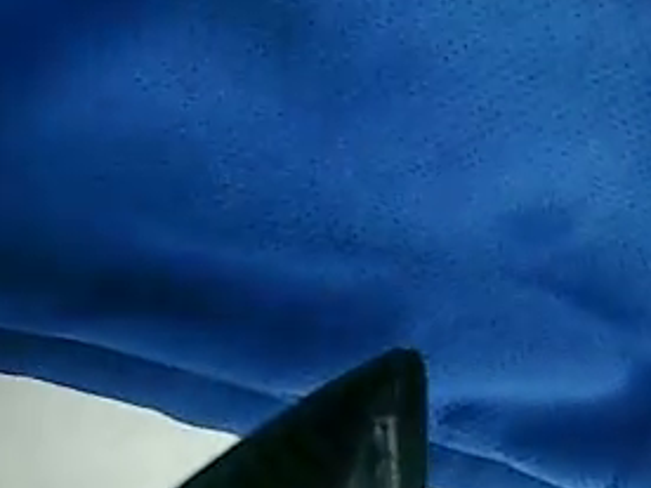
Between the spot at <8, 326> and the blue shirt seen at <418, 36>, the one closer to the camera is the blue shirt seen at <418, 36>.
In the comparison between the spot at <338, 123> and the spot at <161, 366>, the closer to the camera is the spot at <338, 123>.
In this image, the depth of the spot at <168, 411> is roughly 19.3 cm.
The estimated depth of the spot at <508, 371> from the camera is 17.5 cm.
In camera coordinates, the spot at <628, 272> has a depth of 16.1 cm.
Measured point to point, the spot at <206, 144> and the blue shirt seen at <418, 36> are 3.7 cm apart.
